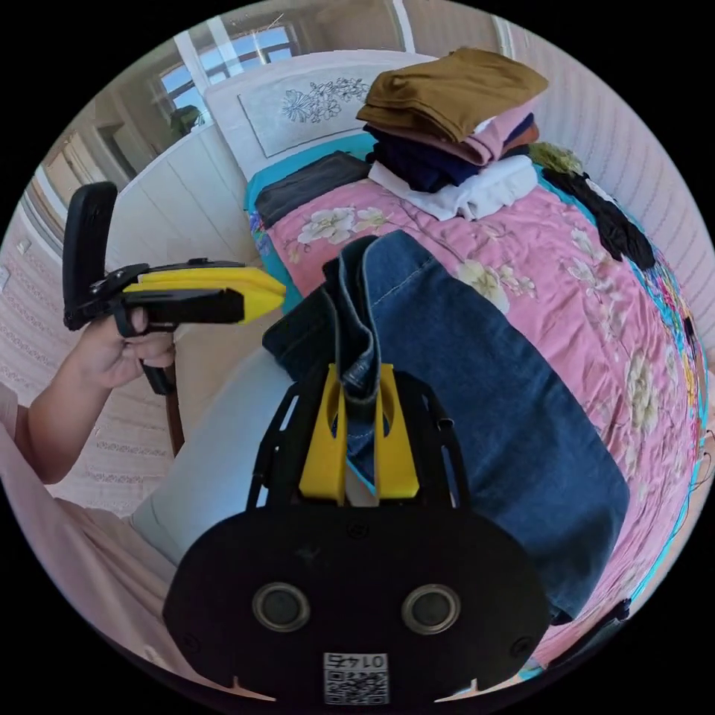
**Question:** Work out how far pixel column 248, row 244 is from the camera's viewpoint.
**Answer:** 89.2cm

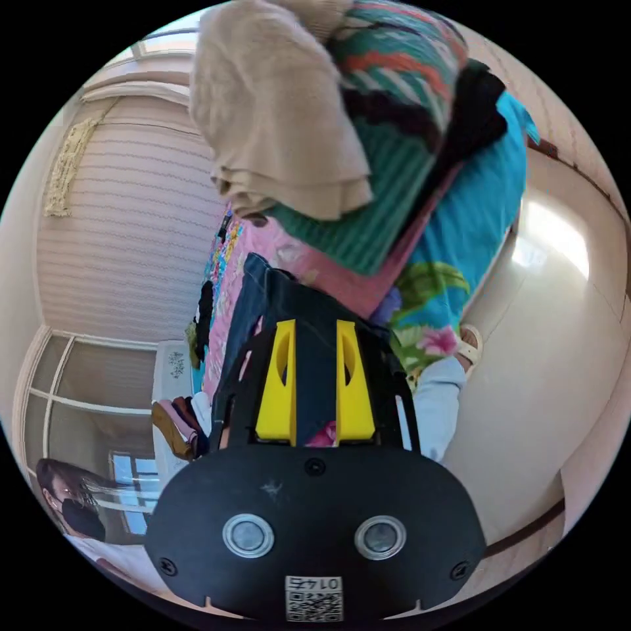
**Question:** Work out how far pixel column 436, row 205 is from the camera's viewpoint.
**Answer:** 12.9cm

